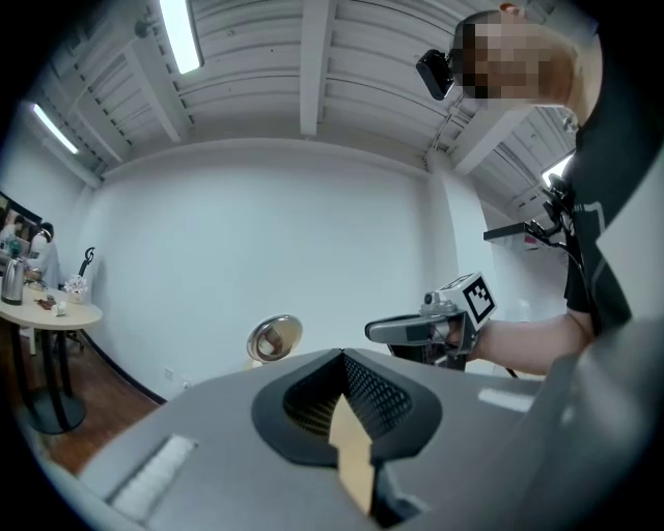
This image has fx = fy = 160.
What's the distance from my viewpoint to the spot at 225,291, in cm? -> 96.6 cm.
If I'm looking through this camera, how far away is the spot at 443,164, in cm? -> 126.6 cm.
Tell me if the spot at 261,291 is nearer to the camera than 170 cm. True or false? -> True.
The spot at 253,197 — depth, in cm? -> 113.3 cm.
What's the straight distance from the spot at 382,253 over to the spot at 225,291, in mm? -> 1188 mm.
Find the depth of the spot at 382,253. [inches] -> 46.5 in.
